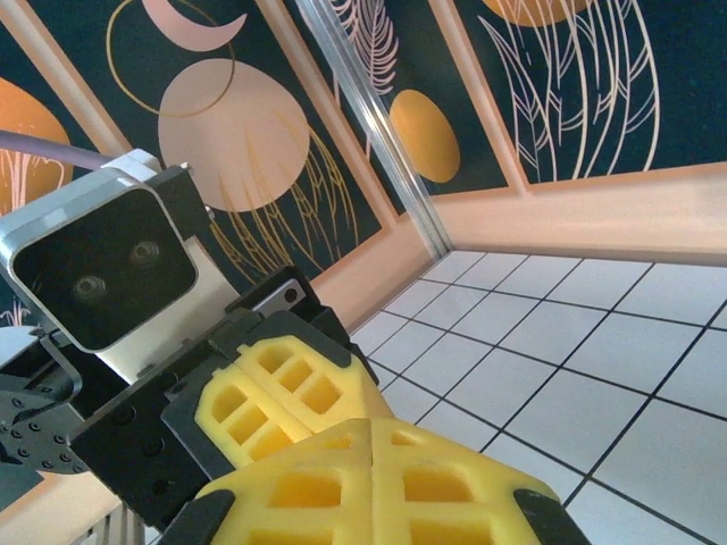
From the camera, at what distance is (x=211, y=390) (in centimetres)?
13.5

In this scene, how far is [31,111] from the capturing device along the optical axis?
63.2cm

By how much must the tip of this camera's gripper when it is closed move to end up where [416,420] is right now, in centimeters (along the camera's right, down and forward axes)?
(6.2, 13.8, 44.5)

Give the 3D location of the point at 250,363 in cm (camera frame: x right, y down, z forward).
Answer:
(-3.5, 2.7, 13.9)

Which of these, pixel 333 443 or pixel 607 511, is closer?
pixel 333 443

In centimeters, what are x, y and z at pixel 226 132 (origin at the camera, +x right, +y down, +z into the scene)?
(-23.2, -24.6, 75.8)

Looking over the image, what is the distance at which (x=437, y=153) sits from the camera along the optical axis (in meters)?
0.805

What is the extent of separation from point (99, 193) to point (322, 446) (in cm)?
9.7

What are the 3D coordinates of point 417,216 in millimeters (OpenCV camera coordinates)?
(112, -125, 924)

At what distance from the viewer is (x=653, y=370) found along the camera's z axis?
1.395ft

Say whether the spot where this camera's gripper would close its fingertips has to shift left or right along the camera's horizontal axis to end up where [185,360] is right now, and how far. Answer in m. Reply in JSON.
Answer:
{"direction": "left", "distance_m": 0.062}

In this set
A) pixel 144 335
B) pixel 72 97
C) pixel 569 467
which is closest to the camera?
pixel 144 335

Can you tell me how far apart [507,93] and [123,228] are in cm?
60.3

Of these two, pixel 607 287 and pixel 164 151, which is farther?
pixel 164 151

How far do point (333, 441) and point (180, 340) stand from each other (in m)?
0.106

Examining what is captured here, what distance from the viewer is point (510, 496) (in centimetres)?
6.1

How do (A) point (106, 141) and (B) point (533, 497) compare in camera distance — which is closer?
(B) point (533, 497)

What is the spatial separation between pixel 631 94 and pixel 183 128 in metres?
0.635

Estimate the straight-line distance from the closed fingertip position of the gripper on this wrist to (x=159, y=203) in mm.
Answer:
93

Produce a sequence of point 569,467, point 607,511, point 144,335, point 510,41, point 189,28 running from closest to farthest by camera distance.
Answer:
point 144,335
point 607,511
point 569,467
point 510,41
point 189,28

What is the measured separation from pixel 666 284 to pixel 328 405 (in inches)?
20.78

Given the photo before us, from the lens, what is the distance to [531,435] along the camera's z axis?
43.5 cm

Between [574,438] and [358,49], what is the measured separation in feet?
2.333

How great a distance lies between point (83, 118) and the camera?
0.662 meters

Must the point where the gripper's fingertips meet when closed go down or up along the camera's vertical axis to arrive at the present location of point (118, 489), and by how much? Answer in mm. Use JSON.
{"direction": "down", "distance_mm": 34}

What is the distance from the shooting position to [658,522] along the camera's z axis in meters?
0.315

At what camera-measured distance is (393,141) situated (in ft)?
2.850
